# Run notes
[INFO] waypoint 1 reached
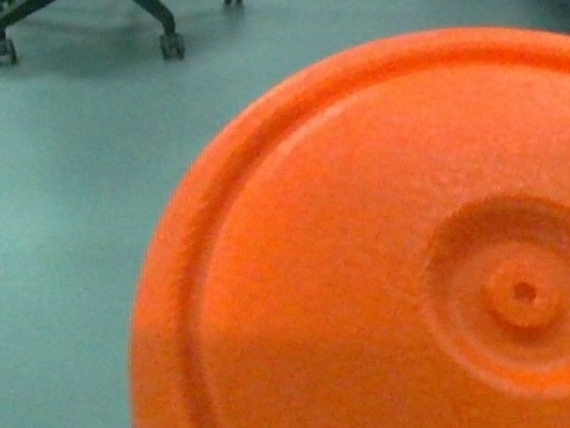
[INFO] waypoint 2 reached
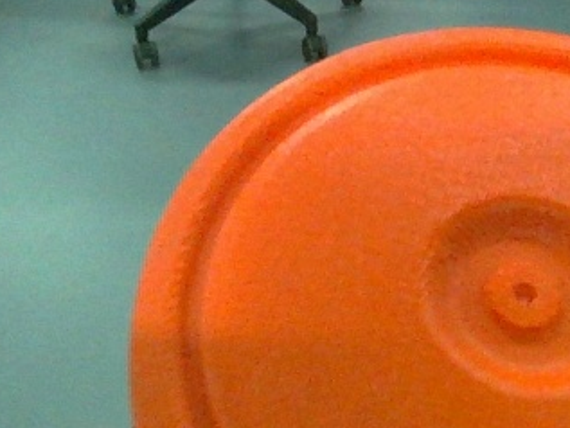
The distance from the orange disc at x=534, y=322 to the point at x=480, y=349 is 6 millimetres.
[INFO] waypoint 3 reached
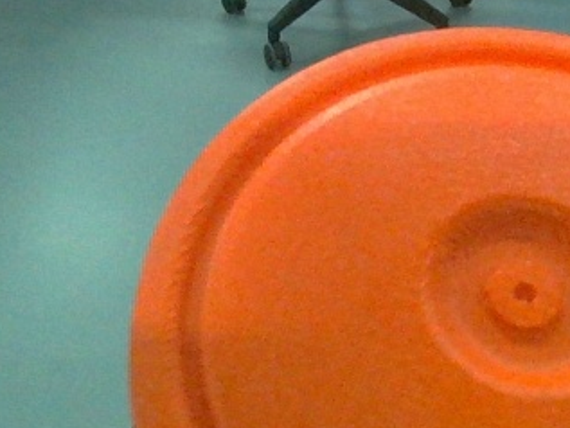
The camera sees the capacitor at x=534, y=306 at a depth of 72 millimetres.
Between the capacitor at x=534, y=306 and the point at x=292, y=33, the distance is 1734 millimetres.
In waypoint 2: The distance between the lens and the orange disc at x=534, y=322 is 71 millimetres.
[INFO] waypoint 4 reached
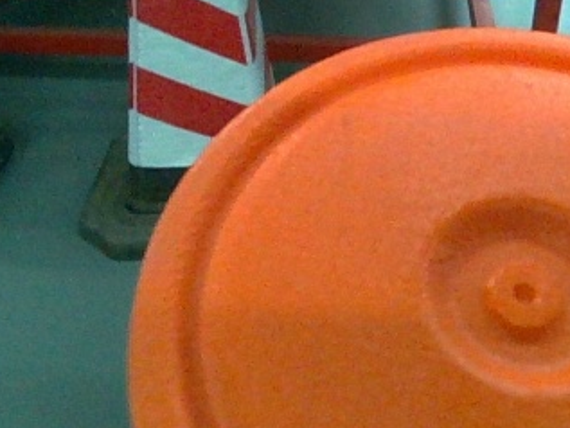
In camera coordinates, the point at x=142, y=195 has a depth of 1073 millimetres.
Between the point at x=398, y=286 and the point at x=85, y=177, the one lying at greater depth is the point at x=85, y=177.
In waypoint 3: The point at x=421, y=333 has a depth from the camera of 75 millimetres.
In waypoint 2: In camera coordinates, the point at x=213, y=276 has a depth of 78 millimetres.
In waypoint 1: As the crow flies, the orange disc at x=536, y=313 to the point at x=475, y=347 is 7 millimetres.
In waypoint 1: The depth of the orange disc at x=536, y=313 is 69 millimetres.
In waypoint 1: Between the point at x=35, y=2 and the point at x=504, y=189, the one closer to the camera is the point at x=504, y=189.
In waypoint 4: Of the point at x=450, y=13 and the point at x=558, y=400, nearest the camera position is the point at x=558, y=400.
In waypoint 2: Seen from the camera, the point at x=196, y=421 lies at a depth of 74 millimetres.
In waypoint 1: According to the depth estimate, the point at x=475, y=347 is 71 millimetres from the camera.
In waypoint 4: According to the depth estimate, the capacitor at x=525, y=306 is 75 millimetres from the camera.
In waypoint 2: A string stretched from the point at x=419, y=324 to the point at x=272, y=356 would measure 15 millimetres.
